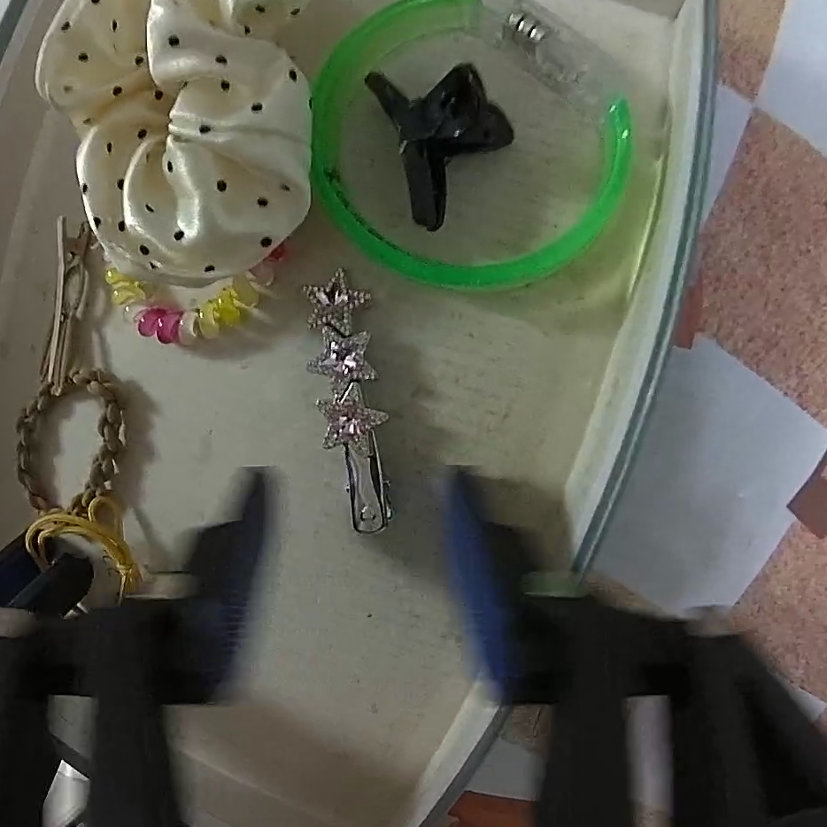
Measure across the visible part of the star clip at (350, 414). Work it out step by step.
True size ≈ 6.6 cm
Endpoints: (330, 277), (369, 533)
Apparent size = √((369 - 330)² + (533 - 277)²) = 259 px
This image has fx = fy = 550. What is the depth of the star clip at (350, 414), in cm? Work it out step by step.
Distance = focal length · true size / apparent size = 550 · 6.6 / 259 = 14.0 cm
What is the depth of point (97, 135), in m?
0.115
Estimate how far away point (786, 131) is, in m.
0.104
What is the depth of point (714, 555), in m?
0.114
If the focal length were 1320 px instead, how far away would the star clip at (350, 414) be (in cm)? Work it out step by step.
Distance = focal length · true size / apparent size = 1320 · 6.6 / 259 = 33.6 cm
